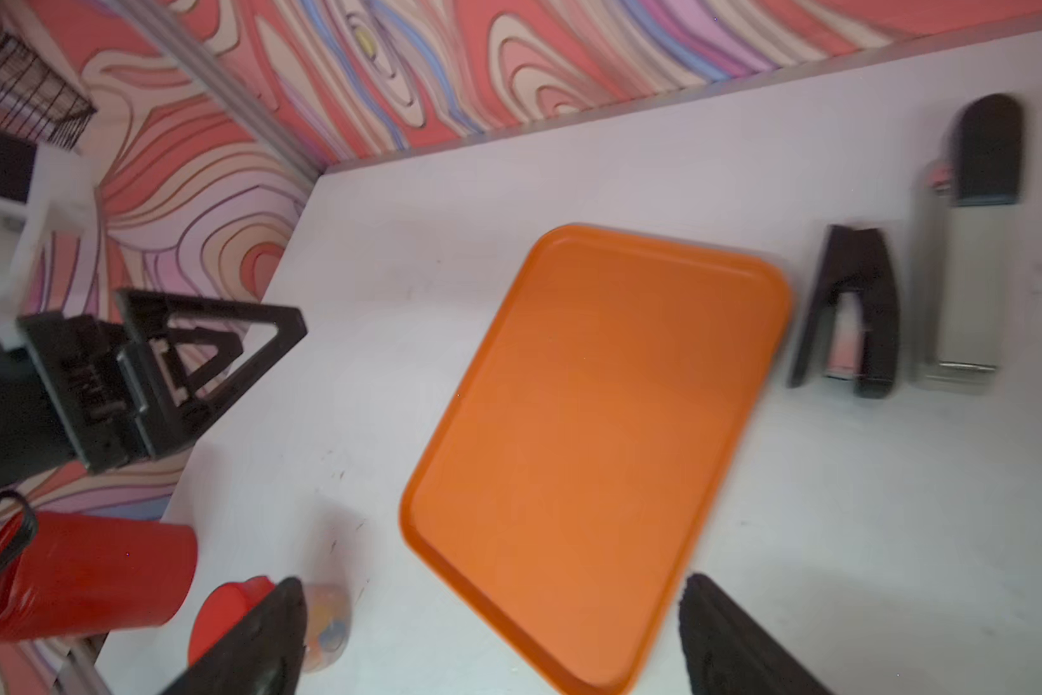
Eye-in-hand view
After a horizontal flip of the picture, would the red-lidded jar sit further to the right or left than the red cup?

left

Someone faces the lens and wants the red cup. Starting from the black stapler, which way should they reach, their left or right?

right

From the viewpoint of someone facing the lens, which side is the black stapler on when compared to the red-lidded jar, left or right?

left

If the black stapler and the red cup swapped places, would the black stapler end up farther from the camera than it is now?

yes

